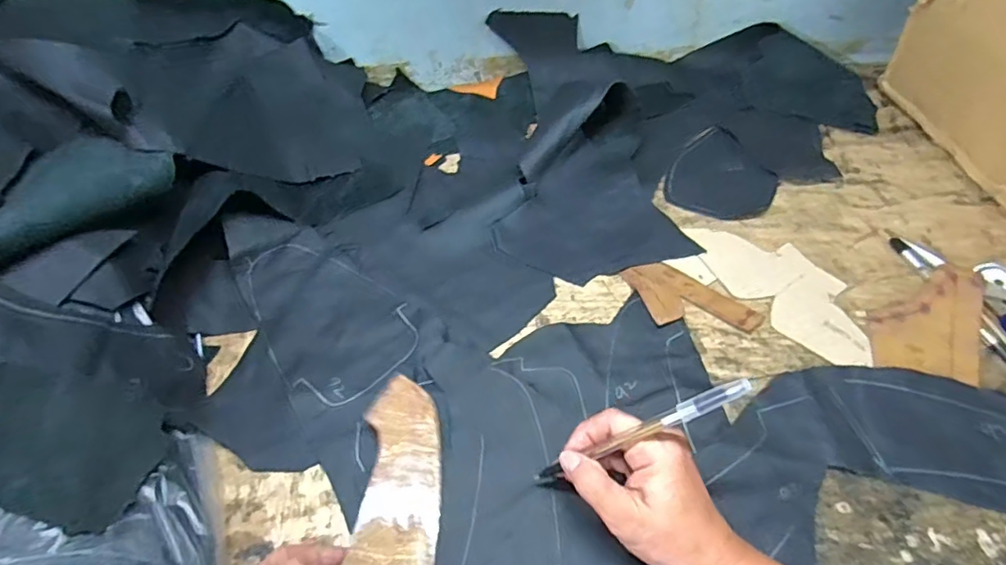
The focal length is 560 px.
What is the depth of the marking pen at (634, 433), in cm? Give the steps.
Edges: (536, 481), (751, 381)
True span across the view: about 14.1 cm
Apparent span = sqrt((751 - 536)^2 + (481 - 381)^2) = 237 px
Distance = focal length * true span / apparent span = 560 * 14.1 / 237 = 33.3 cm
